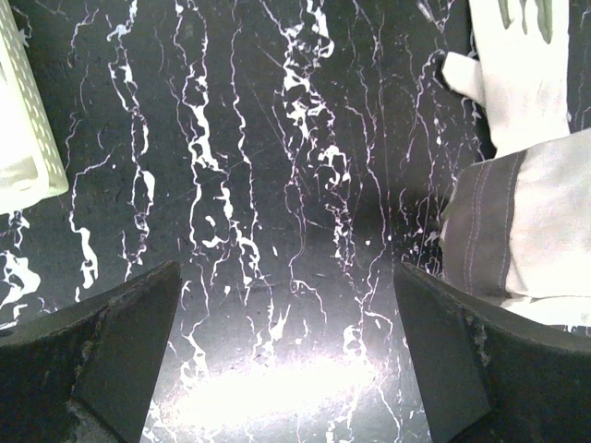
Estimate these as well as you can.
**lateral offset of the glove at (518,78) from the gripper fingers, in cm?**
27.3 to the right

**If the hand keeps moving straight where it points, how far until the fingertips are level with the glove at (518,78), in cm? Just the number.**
33.0

